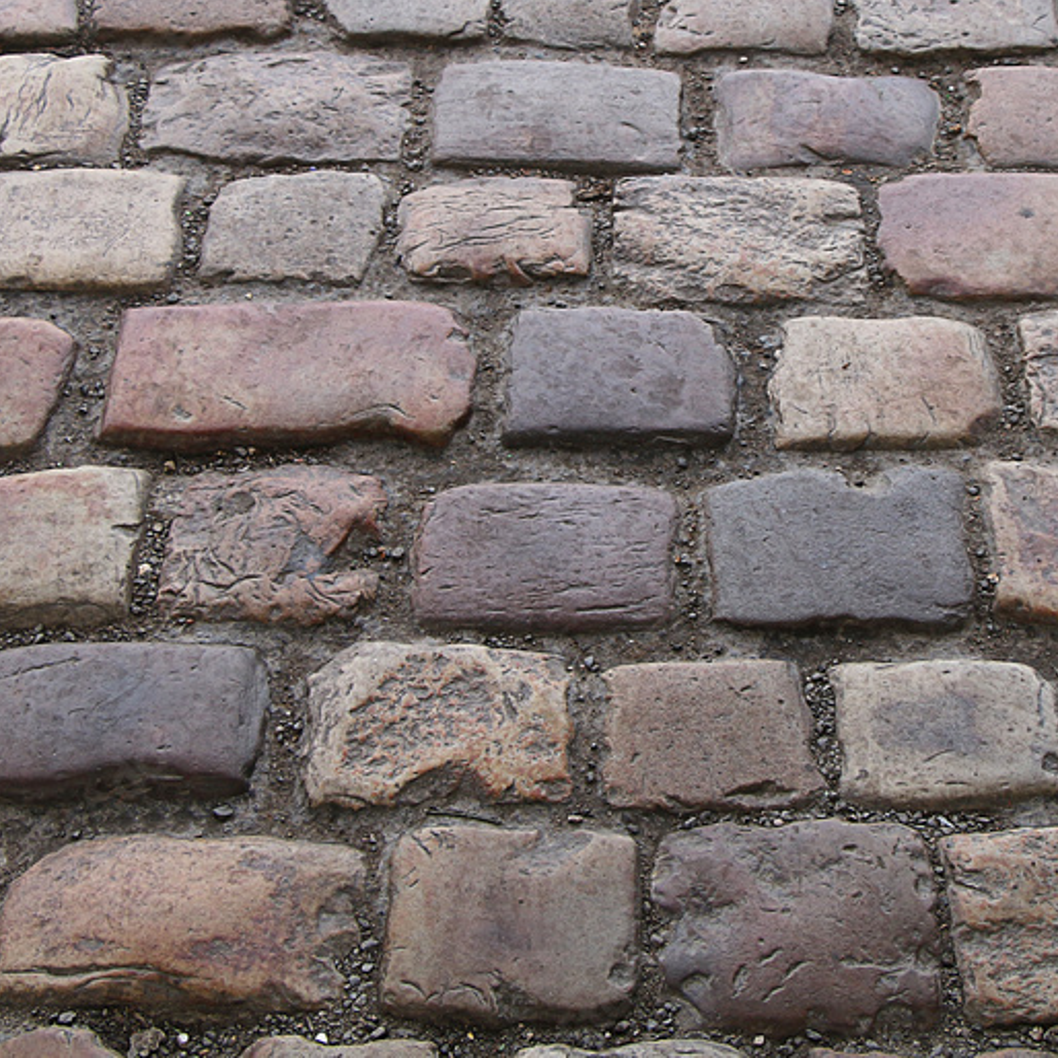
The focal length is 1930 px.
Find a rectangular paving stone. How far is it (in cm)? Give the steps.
Pixel: (285, 375)
Opposite edges: (112, 383), (470, 367)
Span in the image = sqrt((470 - 112)^2 + (383 - 367)^2) = 358 px
Actual span: about 23.5 cm
Distance = focal length * actual span / span in the image = 1930 * 23.5 / 358 = 126.7 cm
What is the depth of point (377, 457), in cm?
124.0
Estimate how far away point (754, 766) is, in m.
1.122
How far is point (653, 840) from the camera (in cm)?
110.0
